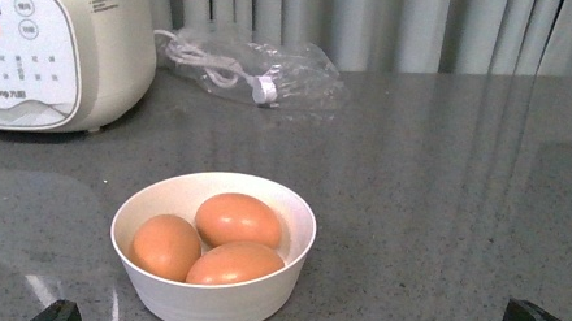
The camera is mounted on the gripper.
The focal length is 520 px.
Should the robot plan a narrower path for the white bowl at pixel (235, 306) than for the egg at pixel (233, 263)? no
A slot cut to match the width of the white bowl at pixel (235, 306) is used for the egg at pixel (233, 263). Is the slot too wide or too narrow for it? too wide
